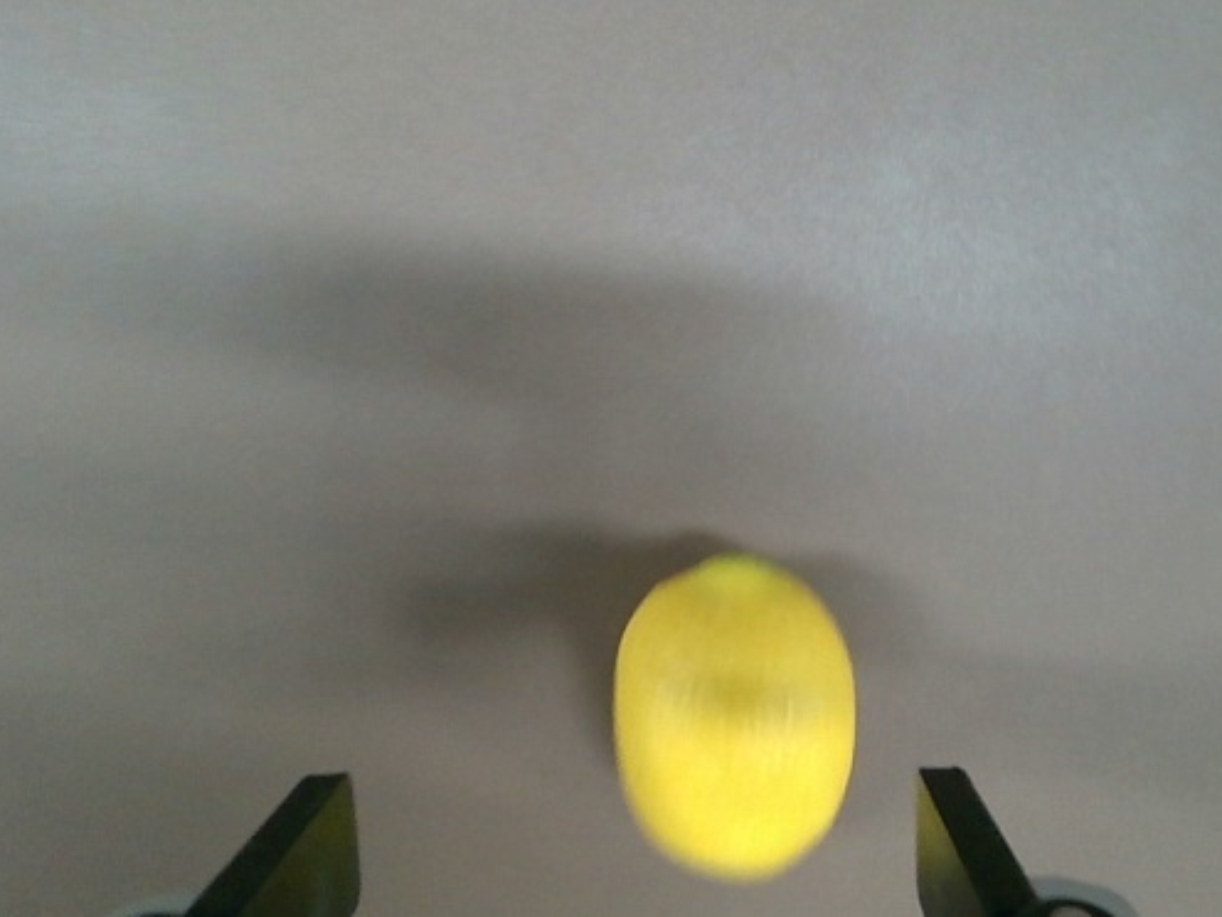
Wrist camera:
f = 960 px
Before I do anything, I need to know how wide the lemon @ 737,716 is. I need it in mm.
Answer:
~54 mm
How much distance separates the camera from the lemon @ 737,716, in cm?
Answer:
~19.6 cm
